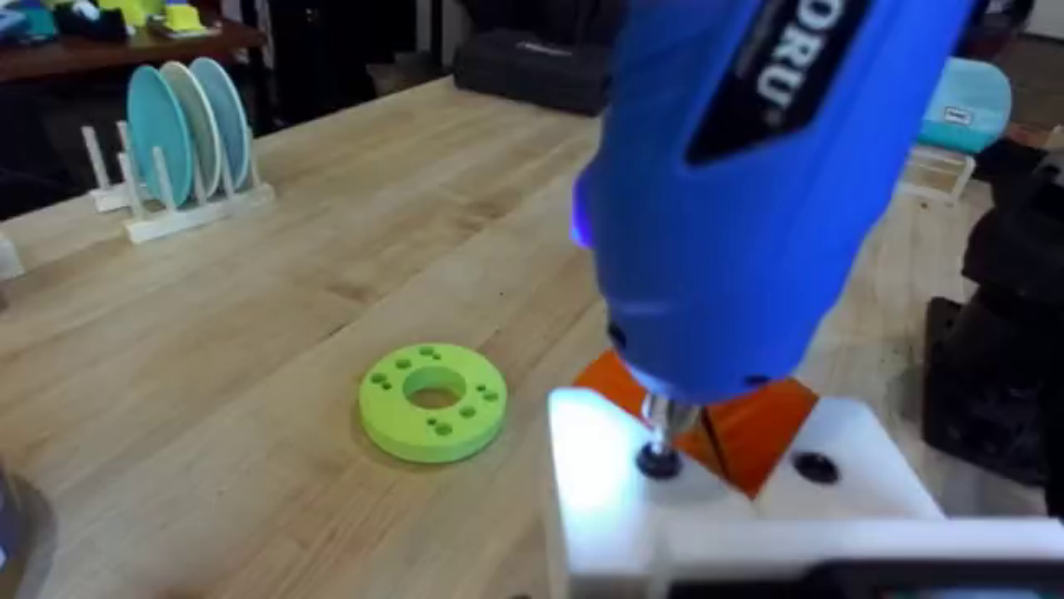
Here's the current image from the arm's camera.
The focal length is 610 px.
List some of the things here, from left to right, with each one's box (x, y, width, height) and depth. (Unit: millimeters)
white dish rack: [81, 121, 195, 122], 502 mm
teal plate: [126, 65, 69, 141], 510 mm
white plate: [161, 62, 62, 134], 498 mm
white plate: [191, 58, 60, 130], 517 mm
black case: [268, 0, 148, 125], 2147 mm
green round disc: [357, 343, 150, 120], 342 mm
black case: [454, 30, 156, 85], 853 mm

